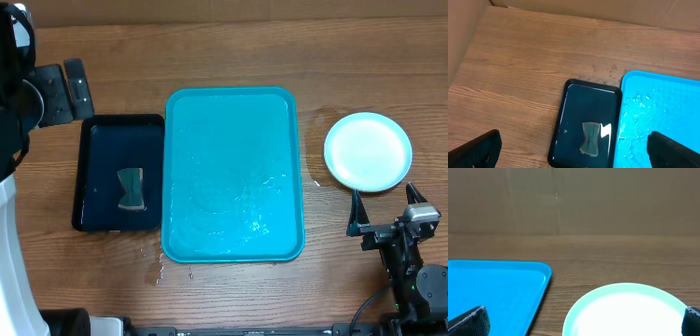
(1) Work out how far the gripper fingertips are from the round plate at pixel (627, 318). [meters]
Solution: 0.25m
